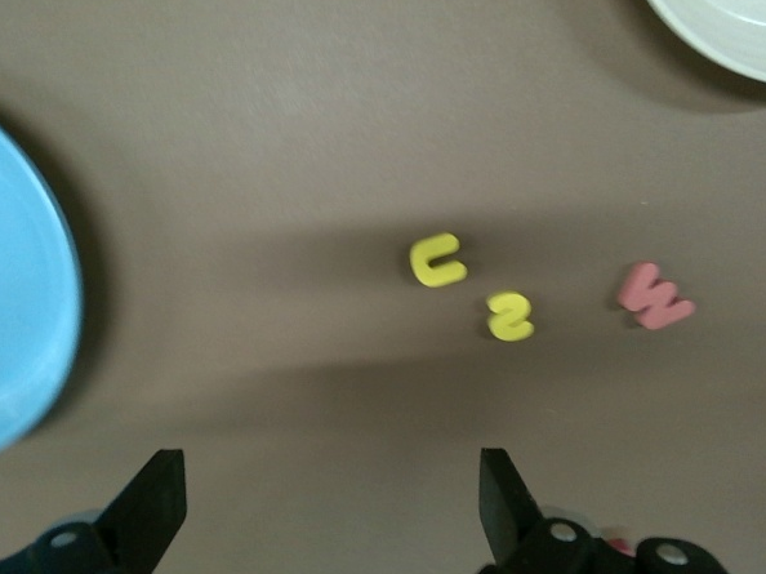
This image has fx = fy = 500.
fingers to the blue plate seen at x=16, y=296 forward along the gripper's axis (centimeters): 9
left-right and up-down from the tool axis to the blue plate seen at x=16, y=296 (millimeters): left by 165, up by 42
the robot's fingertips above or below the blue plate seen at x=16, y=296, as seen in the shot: below
